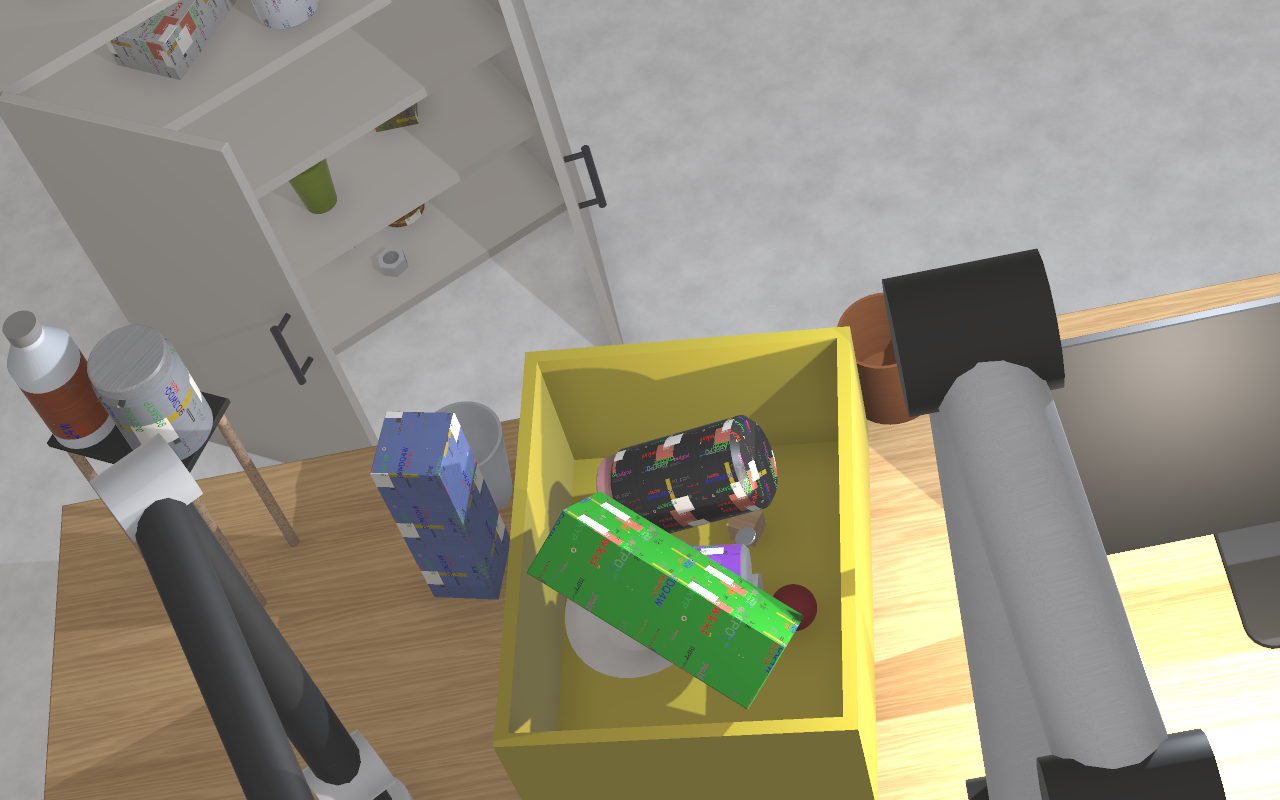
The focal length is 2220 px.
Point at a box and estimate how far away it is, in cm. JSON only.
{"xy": [441, 504], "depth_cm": 196.3}
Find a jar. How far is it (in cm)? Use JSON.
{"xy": [149, 390], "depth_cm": 186.8}
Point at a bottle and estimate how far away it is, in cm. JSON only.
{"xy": [55, 381], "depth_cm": 190.2}
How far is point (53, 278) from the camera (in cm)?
340.7
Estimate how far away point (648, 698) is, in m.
2.01
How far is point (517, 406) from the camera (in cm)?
310.5
